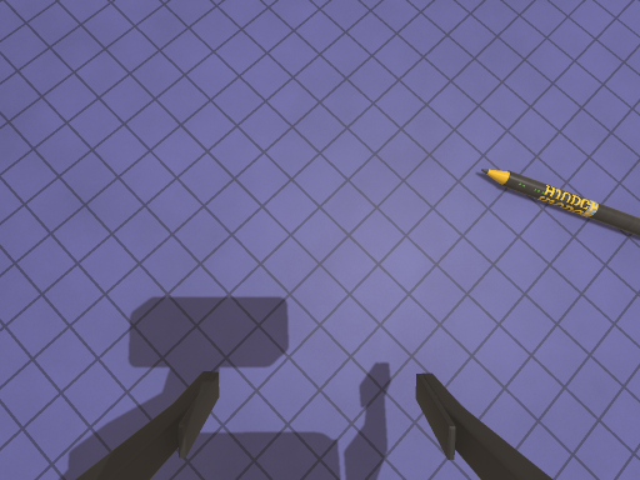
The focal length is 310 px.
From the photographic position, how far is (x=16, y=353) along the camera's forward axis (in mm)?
137

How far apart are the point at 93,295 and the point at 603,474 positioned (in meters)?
0.24

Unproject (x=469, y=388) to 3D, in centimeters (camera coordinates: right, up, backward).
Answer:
(6.9, -6.8, -14.1)

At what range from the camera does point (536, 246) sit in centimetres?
15.3

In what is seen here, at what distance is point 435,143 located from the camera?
0.527 ft

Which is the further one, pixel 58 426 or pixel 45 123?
pixel 45 123

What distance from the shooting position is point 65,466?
0.428ft

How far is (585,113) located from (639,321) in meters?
0.11

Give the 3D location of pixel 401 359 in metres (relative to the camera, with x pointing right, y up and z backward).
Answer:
(0.038, -0.055, -0.142)

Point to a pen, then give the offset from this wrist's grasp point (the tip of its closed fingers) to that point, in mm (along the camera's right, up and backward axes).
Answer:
[566, 200], offset (122, 72, -39)

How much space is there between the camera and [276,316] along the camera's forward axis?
144 millimetres

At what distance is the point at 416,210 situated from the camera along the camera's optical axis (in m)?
0.15

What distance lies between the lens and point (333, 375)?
140 mm

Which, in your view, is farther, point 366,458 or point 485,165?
point 485,165

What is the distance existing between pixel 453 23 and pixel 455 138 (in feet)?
0.23

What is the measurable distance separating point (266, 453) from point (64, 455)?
0.283ft

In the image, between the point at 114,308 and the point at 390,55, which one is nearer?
the point at 114,308

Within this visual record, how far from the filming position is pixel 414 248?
0.15 meters
